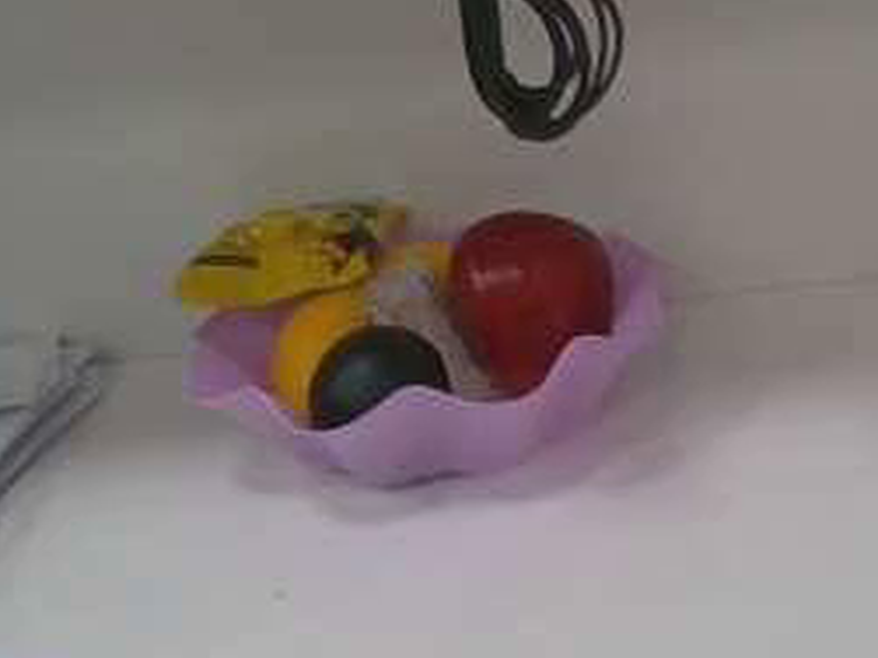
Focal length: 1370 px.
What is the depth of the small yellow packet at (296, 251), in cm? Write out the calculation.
Actual size ~ 10.5 cm
Opposite edges: (179, 275), (399, 231)
Size in pixels = sqrt((399 - 179)**2 + (275 - 231)**2) = 224 px
Distance from the camera = focal length * actual size / size in pixels = 1370 * 10.5 / 224 = 64.2 cm
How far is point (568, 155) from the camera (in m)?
0.699
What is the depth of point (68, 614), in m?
0.523
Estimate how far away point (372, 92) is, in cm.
68.5
